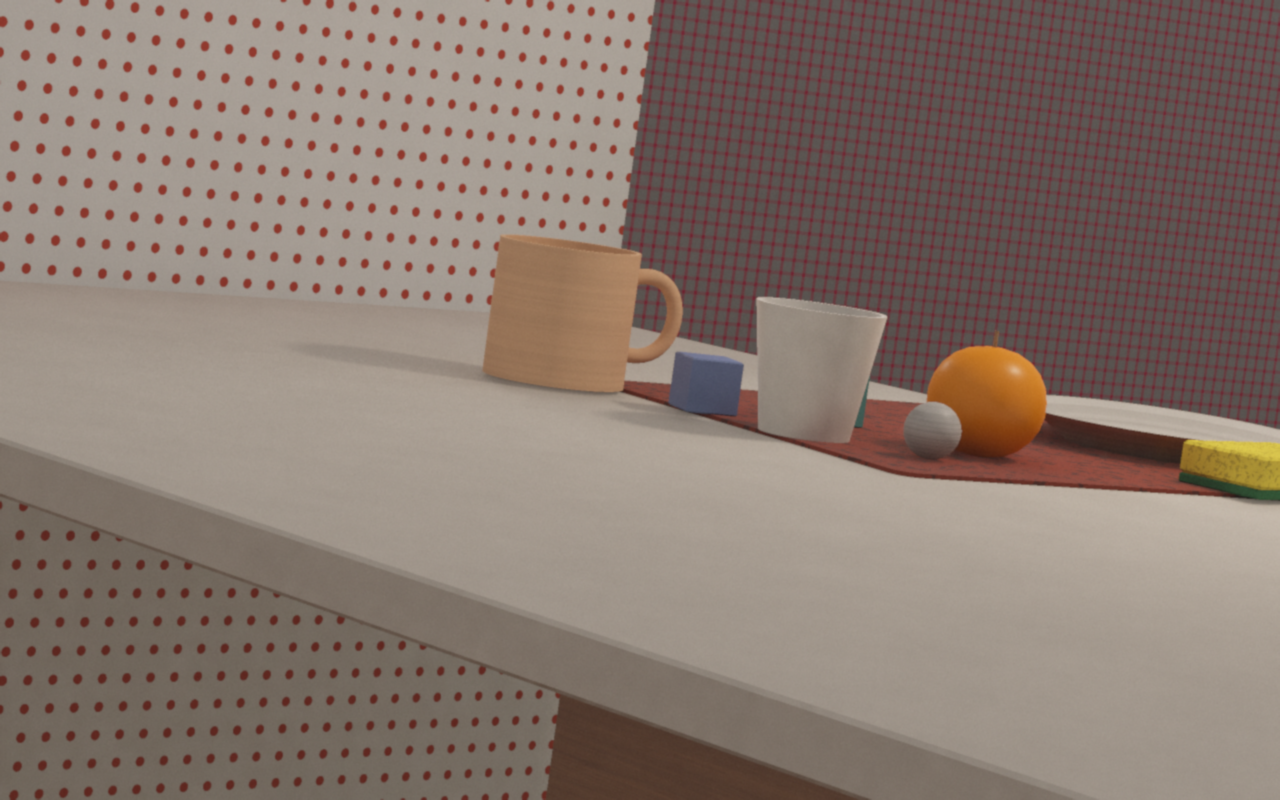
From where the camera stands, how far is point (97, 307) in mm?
2377

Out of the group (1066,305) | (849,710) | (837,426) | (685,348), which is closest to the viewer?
(849,710)

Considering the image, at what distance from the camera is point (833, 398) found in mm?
2130

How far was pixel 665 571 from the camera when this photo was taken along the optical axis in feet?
5.09

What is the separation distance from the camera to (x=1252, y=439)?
2401mm

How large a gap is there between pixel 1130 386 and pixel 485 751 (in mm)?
4208

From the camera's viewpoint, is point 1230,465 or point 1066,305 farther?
point 1066,305

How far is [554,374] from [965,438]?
0.27 meters

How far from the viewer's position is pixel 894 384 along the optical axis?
660.6cm

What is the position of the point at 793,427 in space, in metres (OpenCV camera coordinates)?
(0.092, 0.016, 2.133)

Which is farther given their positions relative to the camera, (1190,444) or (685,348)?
(685,348)

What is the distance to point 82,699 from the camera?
2.58m

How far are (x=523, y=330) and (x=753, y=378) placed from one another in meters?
0.32

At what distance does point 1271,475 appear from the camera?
2151 millimetres

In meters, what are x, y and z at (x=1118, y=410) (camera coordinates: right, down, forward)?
(0.327, 0.007, 2.444)

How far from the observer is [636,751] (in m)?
5.31

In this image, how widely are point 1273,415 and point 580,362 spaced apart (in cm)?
503.2

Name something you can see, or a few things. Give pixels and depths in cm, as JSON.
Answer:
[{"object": "block", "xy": [706, 384], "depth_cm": 220.2}, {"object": "sponge", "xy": [1233, 467], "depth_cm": 216.1}]
